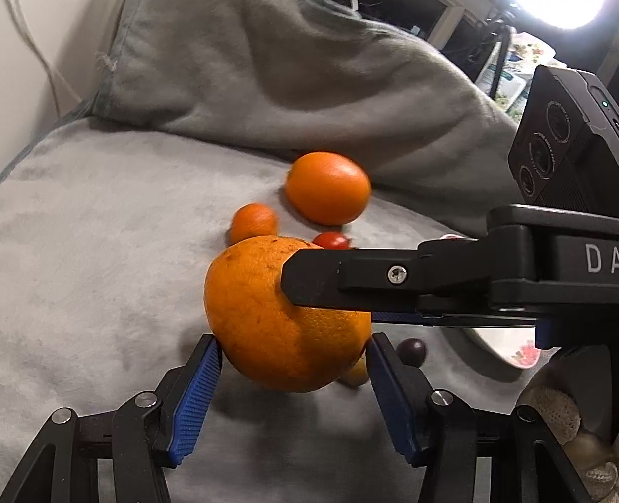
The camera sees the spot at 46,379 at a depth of 9 centimetres.
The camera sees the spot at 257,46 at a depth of 26 centimetres.
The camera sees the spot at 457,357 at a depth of 24 centimetres.
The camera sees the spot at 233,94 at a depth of 28 centimetres.
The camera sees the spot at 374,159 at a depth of 35 centimetres.
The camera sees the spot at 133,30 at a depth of 19 centimetres.
